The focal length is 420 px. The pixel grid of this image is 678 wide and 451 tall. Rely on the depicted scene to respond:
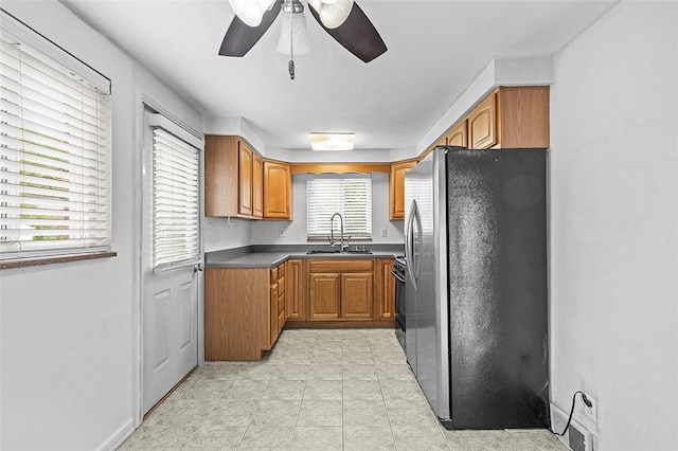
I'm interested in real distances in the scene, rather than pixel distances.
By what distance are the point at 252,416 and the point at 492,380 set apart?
1522 mm

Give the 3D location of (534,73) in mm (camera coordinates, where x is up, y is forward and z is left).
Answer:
(929, 2562, -1195)

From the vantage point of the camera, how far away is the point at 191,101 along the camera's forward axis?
11.2 ft

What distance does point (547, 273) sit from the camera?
2553mm

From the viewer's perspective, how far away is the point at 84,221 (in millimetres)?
2076

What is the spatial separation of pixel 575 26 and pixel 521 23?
11.7 inches

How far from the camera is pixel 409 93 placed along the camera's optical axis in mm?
3258

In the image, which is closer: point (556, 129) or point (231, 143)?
point (556, 129)

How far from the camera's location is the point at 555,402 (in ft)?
8.21

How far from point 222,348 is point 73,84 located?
8.41ft

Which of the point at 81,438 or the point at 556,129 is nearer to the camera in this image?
the point at 81,438

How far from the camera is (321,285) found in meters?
5.05

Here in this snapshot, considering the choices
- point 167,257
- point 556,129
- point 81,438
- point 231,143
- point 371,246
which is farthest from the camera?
point 371,246

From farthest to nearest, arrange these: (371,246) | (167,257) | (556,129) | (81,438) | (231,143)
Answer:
1. (371,246)
2. (231,143)
3. (167,257)
4. (556,129)
5. (81,438)

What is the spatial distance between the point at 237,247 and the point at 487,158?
325 centimetres

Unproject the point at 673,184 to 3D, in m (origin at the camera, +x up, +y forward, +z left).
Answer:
(0.16, 1.64, -1.31)

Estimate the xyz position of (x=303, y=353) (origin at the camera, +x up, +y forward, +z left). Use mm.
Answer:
(-1259, 4133, 350)

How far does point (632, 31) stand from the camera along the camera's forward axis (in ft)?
6.13

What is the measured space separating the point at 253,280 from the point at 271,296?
11.0 inches

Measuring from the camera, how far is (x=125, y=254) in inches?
96.0

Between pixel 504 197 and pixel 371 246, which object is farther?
pixel 371 246

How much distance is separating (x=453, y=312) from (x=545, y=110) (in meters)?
1.38

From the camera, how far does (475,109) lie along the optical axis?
3.08m
